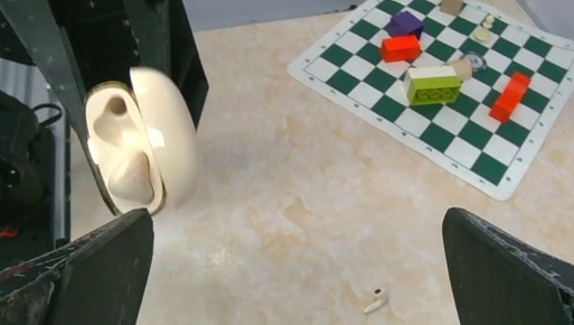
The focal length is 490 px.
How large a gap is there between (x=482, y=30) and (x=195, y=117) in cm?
63.1

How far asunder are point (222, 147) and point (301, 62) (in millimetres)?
181

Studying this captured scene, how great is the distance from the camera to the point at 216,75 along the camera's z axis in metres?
0.665

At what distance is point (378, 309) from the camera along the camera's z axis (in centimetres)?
48.7

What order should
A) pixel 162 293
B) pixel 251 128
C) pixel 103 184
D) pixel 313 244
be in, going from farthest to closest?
pixel 251 128 → pixel 313 244 → pixel 162 293 → pixel 103 184

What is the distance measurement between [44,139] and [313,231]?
1.093 feet

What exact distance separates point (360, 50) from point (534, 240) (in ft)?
1.134

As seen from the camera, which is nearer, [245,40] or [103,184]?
[103,184]

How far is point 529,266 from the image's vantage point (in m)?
0.095

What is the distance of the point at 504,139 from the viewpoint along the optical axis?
61.3cm

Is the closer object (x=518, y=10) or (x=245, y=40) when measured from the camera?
(x=245, y=40)

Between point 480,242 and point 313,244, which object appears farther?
point 313,244

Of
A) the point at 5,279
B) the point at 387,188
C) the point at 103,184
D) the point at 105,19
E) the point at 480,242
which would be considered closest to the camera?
the point at 5,279

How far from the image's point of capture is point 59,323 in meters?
0.095

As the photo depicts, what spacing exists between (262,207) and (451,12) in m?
0.459

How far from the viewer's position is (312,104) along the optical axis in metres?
0.639

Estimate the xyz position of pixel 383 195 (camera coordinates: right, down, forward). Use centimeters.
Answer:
(11.3, 3.8, 56.2)

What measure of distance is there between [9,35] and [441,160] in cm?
46.9

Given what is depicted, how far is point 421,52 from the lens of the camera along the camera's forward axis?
702 millimetres

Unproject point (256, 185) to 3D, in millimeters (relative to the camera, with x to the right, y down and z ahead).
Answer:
(-34, 26, 567)

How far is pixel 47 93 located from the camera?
63.6 centimetres

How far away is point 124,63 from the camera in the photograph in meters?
0.239

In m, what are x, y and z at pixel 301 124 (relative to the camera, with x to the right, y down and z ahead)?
(0.020, -0.048, 0.619)
